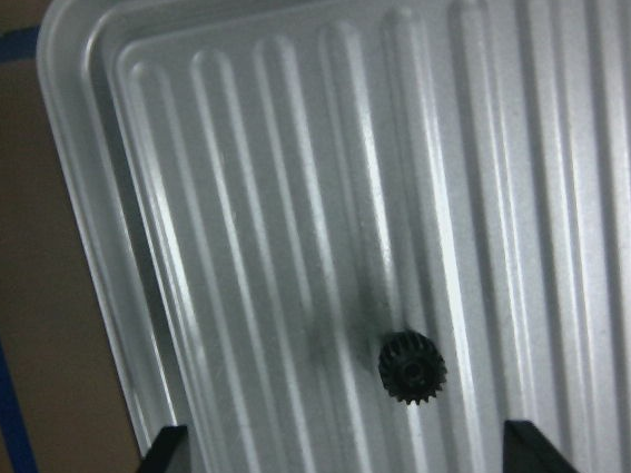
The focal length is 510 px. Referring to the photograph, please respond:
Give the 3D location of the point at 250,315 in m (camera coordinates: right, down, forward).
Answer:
(-0.022, 0.027, 0.177)

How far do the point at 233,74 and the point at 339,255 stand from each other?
0.068m

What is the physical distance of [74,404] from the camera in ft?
0.614

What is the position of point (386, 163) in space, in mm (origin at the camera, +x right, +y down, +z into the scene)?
(23, -24, 167)

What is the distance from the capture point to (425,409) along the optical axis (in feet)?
0.596

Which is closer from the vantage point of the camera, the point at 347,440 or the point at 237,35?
the point at 237,35

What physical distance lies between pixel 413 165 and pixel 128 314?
10.8 centimetres

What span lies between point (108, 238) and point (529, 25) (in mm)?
148

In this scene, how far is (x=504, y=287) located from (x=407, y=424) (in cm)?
5.9

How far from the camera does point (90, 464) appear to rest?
0.191 m

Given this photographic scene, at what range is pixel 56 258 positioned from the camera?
0.582 ft

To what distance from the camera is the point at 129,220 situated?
17.2cm

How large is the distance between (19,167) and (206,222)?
66 mm

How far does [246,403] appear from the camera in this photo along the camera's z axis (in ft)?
0.601

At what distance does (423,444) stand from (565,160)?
4.28 inches

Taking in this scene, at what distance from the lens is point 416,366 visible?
169 millimetres

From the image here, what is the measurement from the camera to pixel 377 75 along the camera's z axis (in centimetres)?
16.2

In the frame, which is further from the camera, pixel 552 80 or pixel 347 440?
pixel 347 440

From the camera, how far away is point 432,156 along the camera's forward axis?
166mm

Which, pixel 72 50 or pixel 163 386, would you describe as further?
pixel 163 386

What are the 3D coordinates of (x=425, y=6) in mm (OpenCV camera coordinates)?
(33, -70, 157)
